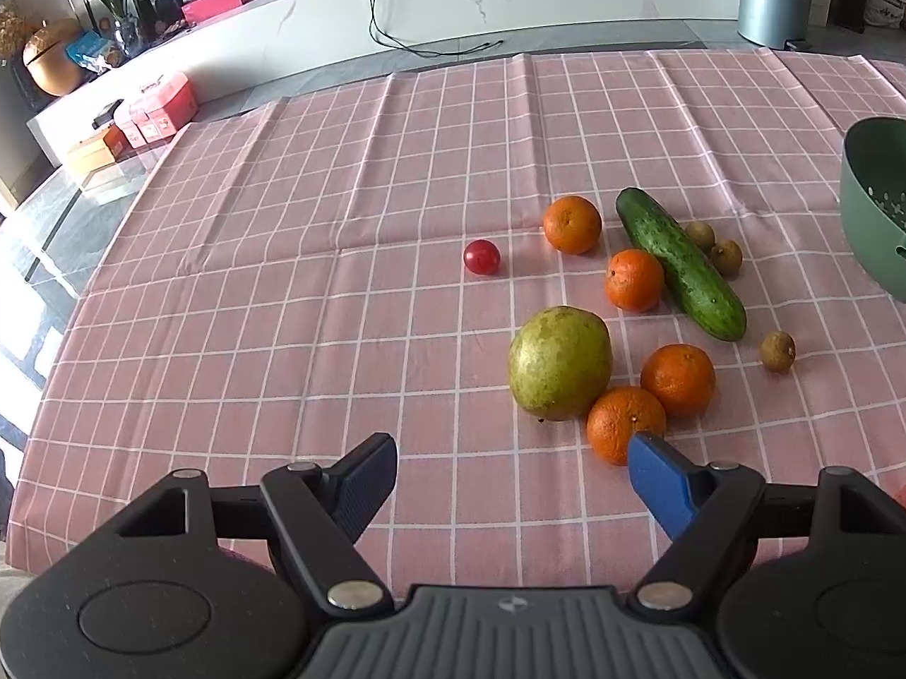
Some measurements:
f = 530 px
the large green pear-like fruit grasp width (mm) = 60
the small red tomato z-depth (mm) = 399
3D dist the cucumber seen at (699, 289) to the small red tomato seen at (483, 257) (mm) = 162
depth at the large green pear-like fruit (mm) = 294
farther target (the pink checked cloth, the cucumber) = pink checked cloth
